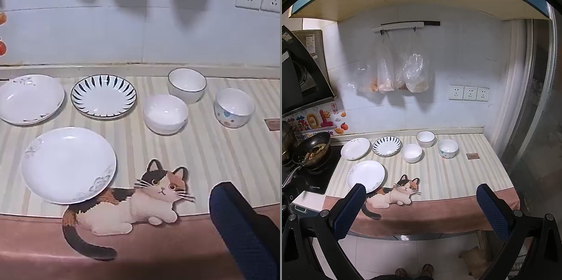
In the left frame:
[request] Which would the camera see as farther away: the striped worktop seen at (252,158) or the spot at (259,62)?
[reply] the spot at (259,62)
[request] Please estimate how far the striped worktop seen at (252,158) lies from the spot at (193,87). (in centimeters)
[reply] 26.7 centimetres
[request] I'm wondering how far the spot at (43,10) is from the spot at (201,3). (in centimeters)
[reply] 44.4 centimetres
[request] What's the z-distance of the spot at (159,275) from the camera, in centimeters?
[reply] 57.0 centimetres
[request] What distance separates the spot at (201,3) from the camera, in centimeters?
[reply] 72.9 centimetres
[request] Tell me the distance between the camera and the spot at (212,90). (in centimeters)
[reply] 87.5 centimetres
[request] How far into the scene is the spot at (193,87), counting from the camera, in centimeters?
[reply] 82.0 centimetres
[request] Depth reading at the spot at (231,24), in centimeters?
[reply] 79.1 centimetres
